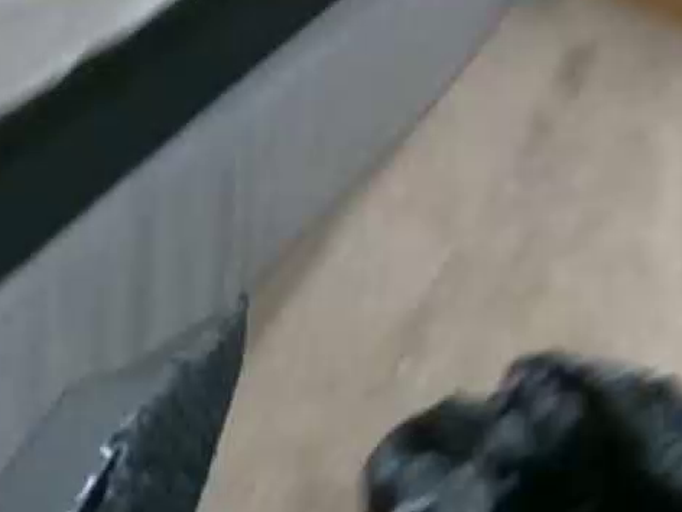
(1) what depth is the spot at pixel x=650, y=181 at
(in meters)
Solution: 1.012
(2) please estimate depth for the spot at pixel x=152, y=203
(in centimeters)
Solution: 54.1
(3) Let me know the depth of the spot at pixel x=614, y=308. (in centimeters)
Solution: 81.4
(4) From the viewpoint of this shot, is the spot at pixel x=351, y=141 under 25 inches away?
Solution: no
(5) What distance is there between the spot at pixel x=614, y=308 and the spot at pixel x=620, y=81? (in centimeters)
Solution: 51.5
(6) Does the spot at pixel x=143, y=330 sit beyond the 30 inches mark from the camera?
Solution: no
